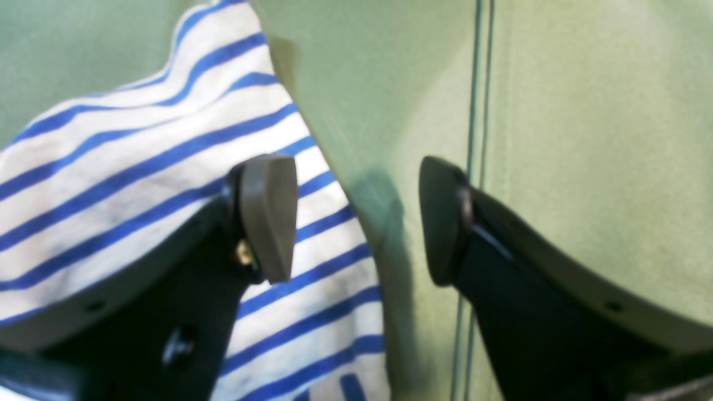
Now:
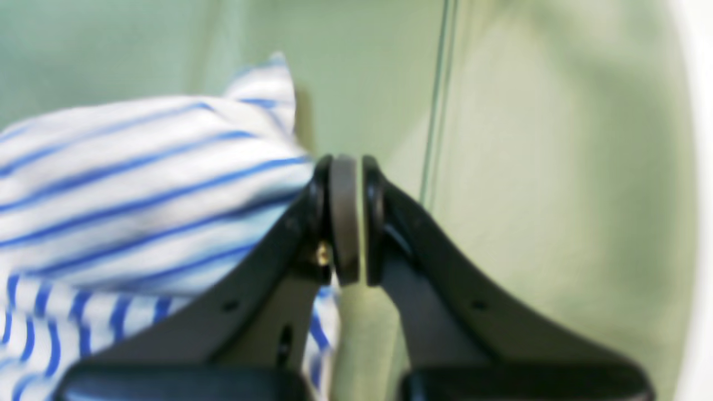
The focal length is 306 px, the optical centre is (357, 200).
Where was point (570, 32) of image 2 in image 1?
out of view
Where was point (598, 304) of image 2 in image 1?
[697, 257]
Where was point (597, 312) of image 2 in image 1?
[696, 267]
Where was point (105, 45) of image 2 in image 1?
out of view
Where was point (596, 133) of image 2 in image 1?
[680, 45]
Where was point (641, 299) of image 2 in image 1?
out of view
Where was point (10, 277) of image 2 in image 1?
out of view
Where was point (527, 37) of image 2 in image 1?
out of view
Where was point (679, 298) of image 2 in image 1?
out of view
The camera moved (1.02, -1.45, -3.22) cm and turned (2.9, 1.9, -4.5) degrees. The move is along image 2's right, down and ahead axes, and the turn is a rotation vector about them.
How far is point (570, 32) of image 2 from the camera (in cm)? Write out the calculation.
Match in image 1: out of view, so can't triangulate
Estimated depth ≈ 19.4 cm
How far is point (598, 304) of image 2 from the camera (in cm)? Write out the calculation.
Match in image 1: (697, 257)
Lens distortion: too large to triangulate
Estimated depth ≈ 17.1 cm
